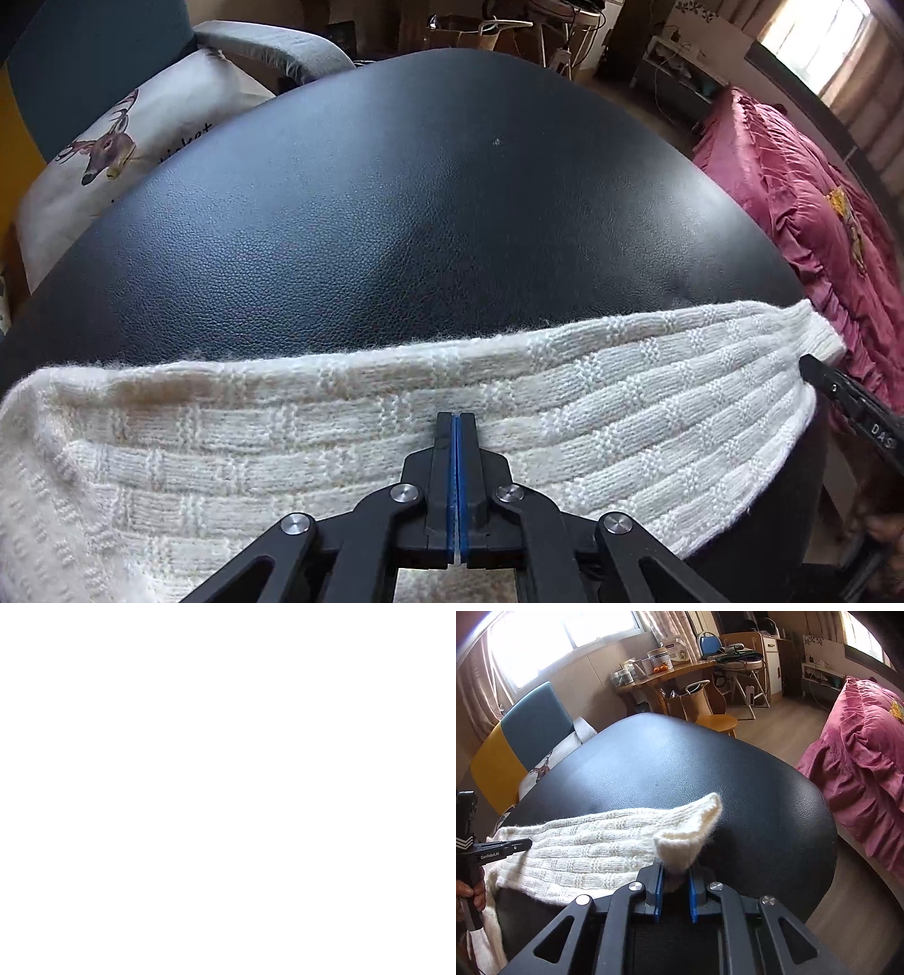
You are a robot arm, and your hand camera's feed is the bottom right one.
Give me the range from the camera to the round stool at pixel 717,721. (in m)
approx. 0.895 m
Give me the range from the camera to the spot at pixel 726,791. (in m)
approx. 0.169 m
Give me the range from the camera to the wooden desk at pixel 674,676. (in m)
approx. 0.709 m
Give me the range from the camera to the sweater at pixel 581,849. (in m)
approx. 0.173 m
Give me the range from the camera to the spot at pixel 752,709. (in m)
approx. 1.330 m
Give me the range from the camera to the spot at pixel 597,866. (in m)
approx. 0.151 m
